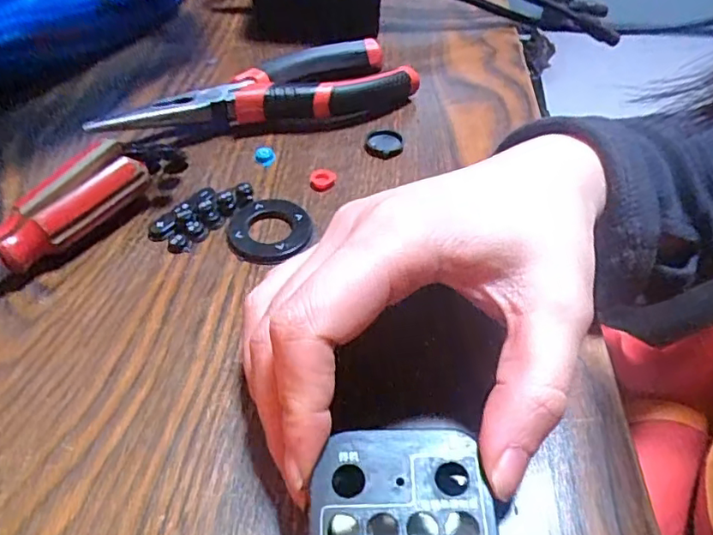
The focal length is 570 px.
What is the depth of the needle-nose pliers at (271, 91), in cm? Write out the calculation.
Edges: (82, 125), (415, 70)
Real size parallel to the image plane: about 16.4 cm
Size in the image = sqrt((415 - 82)^2 + (125 - 70)^2) = 338 px
Distance from the camera = focal length * real size / size in the image = 570 * 16.4 / 338 = 27.7 cm
